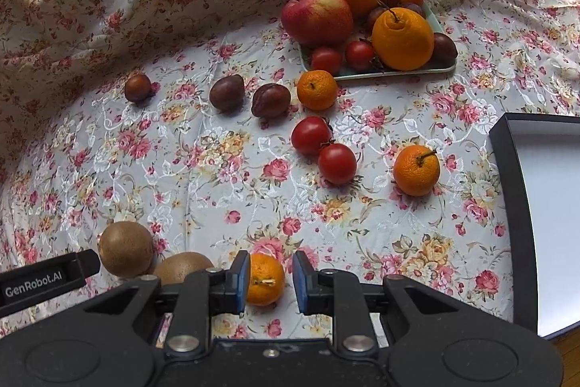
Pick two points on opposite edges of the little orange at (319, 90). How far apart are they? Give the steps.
True size ≈ 4.0 cm
Endpoints: (296, 90), (338, 90)
Size in the image = 338 - 296 = 42 px
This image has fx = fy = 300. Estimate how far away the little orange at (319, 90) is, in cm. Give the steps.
Distance from the camera = focal length * true size / size in the image = 300 * 4.0 / 42 = 28.6 cm
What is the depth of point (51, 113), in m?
0.395
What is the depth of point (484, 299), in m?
0.204
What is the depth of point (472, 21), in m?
0.305
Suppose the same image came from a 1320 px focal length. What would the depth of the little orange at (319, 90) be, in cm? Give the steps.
Distance from the camera = focal length * true size / size in the image = 1320 * 4.0 / 42 = 125.7 cm
